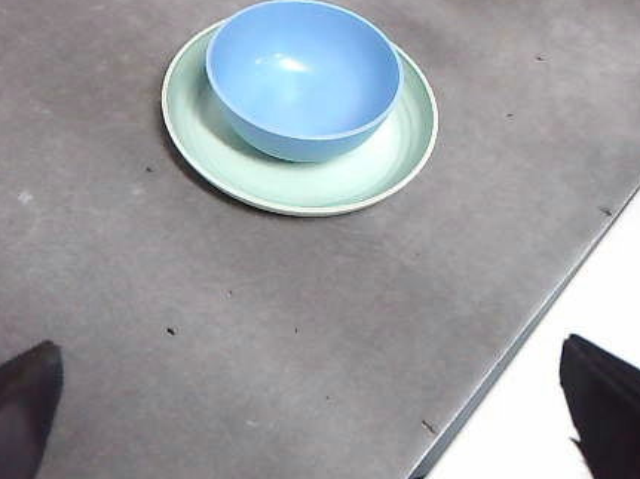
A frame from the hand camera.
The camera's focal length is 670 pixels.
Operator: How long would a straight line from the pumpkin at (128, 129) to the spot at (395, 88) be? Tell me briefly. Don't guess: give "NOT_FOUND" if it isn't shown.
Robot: NOT_FOUND
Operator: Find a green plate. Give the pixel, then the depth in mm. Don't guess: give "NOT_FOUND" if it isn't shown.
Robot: (407, 143), 496 mm
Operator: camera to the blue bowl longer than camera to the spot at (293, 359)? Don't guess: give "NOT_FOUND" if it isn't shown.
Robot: Yes.
